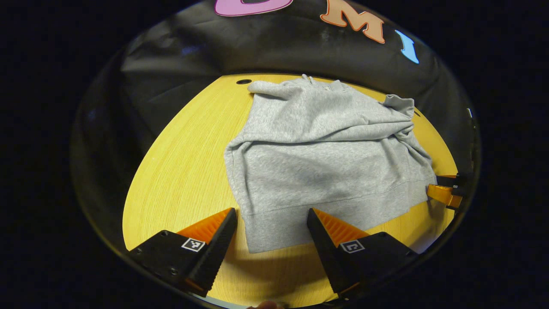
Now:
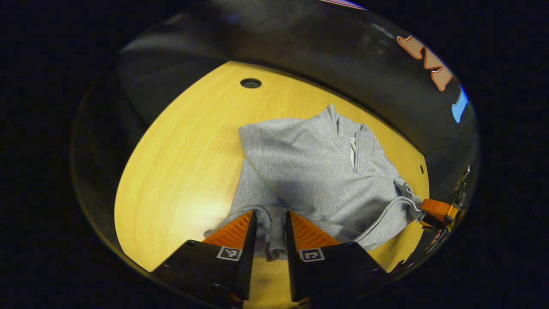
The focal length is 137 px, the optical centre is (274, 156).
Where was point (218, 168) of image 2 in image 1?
[238, 111]
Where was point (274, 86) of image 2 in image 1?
[262, 79]
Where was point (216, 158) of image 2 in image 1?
[236, 108]
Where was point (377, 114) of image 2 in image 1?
[345, 79]
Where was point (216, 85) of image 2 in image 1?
[222, 85]
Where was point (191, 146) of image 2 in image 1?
[216, 108]
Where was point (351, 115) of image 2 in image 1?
[323, 83]
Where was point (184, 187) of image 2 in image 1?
[214, 124]
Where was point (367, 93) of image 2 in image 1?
[327, 66]
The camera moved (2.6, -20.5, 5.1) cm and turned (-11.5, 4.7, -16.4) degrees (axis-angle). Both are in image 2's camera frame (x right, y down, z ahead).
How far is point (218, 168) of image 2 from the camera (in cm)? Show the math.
Match in image 1: (238, 111)
Lens distortion: too large to triangulate
Estimated depth: about 19.2 cm
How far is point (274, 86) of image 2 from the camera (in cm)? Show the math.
Match in image 1: (262, 79)
Lens distortion: too large to triangulate
Estimated depth: about 30.6 cm
